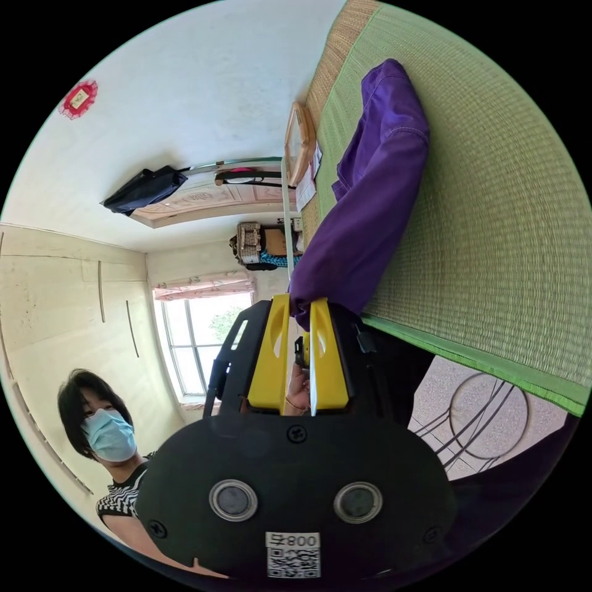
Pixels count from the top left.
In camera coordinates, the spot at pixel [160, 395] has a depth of 314.0 centimetres.
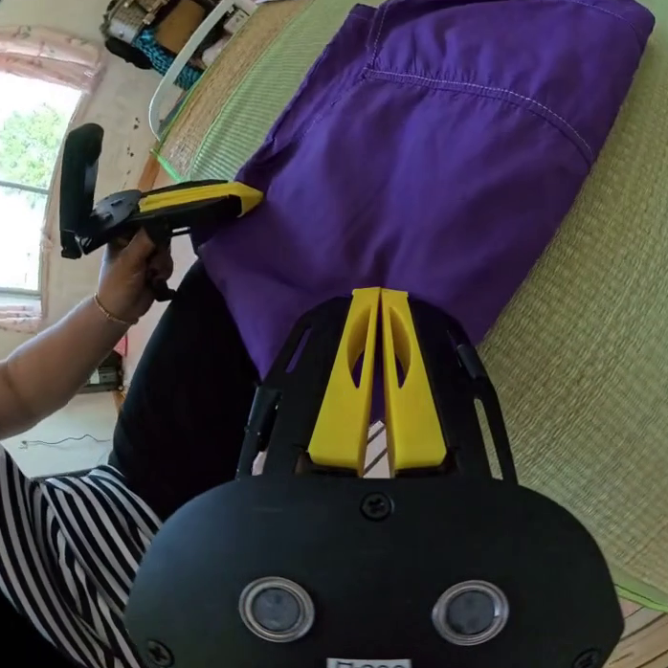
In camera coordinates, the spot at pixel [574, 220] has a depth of 15.3 centimetres.
